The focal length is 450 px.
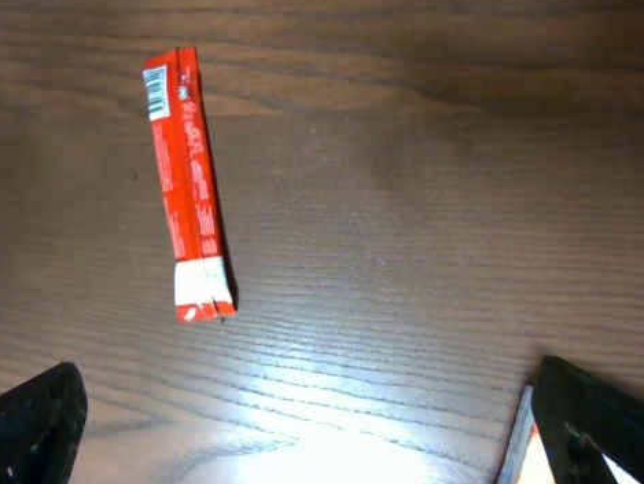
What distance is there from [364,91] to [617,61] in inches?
4.63

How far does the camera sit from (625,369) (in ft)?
0.697

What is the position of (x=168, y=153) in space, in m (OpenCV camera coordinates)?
(-0.089, -0.051, 0.253)

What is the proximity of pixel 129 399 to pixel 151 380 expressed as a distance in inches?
0.79

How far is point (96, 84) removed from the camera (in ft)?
0.878

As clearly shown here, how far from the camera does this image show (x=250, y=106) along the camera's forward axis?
24.8cm

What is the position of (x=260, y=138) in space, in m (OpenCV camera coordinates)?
(-0.035, -0.058, 0.247)

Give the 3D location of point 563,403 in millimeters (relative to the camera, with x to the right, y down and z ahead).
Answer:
(47, 31, 89)

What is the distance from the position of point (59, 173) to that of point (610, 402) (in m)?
0.300

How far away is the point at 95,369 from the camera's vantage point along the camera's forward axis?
0.270 m

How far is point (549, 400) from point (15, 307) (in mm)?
312

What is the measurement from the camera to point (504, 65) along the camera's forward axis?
0.221 meters

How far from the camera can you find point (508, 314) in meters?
0.222

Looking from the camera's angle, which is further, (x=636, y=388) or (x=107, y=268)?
(x=107, y=268)

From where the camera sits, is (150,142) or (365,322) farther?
(150,142)

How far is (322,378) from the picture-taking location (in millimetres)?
241

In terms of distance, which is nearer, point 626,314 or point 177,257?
point 626,314

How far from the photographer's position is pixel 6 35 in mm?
281

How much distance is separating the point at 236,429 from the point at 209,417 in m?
0.018

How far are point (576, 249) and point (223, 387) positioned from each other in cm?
19.7

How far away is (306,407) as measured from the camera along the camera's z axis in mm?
243
